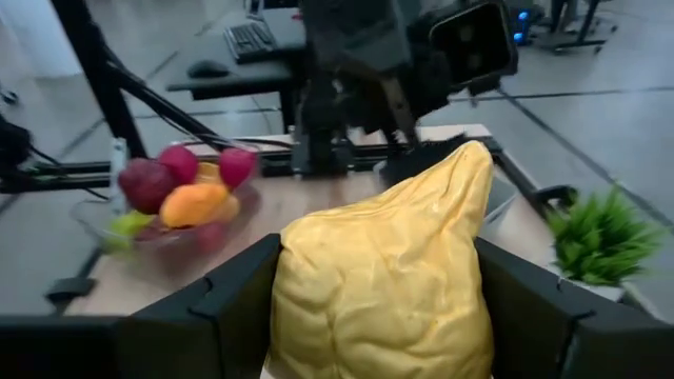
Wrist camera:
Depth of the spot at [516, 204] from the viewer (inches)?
Approx. 24 inches.
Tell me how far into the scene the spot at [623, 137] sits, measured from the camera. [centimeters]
Approx. 259 centimeters.
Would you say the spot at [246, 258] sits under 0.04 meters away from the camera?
No.
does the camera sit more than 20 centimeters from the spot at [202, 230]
Yes.
